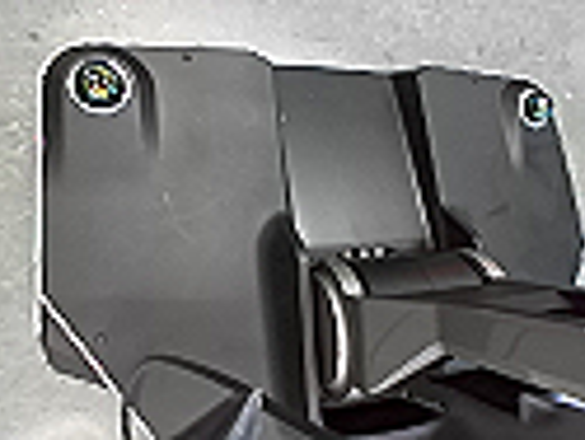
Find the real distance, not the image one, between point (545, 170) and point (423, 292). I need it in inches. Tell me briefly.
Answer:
My estimate is 13.7 inches.
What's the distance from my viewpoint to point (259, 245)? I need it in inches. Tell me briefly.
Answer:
Roughly 16.9 inches from the viewpoint.
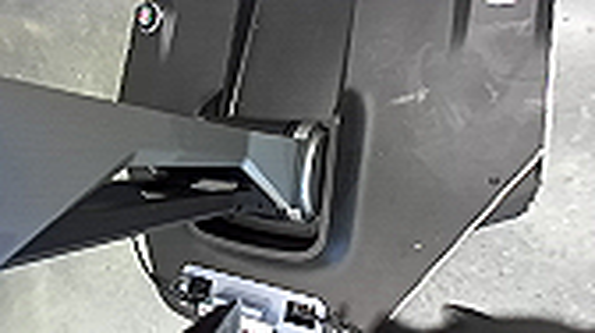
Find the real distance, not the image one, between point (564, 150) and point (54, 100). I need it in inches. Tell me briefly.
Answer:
My estimate is 28.2 inches.
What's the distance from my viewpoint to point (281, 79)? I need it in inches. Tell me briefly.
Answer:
Roughly 19.2 inches from the viewpoint.
